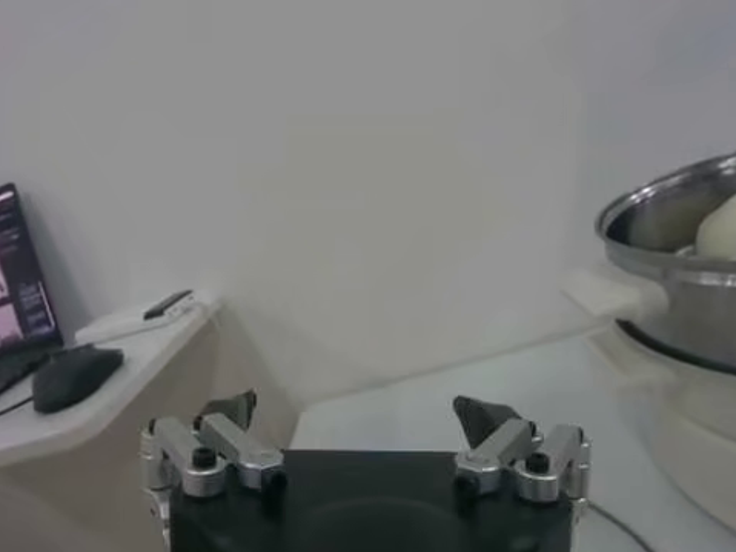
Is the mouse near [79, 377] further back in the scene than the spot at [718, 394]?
Yes.
